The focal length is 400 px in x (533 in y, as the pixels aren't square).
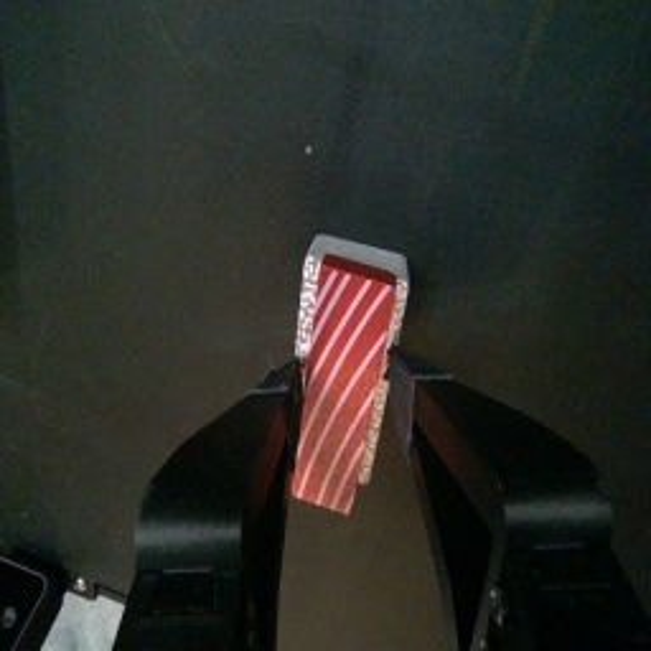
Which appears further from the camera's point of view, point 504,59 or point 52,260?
point 52,260

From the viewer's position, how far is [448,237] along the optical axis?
0.513 feet

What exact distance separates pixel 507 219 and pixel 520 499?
101 millimetres

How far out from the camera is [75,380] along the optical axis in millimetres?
223

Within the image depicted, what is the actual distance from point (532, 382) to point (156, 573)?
0.156 metres

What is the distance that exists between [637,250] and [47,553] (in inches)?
14.84

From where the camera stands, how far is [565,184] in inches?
5.58

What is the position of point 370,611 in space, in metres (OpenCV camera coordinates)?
(0.028, 0.130, 0.242)

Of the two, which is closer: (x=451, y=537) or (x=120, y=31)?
(x=451, y=537)

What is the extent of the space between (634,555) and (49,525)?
0.353m

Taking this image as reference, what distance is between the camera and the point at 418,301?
0.167 metres

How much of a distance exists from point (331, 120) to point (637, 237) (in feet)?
0.380

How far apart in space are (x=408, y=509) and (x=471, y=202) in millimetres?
122

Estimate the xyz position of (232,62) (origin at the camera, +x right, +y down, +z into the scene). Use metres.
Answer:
(-0.035, -0.075, 0.149)

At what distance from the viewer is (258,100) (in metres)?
0.152

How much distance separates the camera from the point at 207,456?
85 millimetres

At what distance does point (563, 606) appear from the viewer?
0.066 m

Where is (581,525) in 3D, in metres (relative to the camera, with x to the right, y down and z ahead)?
(0.046, 0.027, 0.071)

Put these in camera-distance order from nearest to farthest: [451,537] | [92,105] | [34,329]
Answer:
1. [451,537]
2. [92,105]
3. [34,329]

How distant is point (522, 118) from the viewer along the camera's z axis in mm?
137

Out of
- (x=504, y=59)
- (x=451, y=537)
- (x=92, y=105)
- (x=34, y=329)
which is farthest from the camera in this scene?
(x=34, y=329)

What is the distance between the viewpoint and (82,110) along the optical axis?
16.7 cm

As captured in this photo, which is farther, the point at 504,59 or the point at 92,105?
the point at 92,105
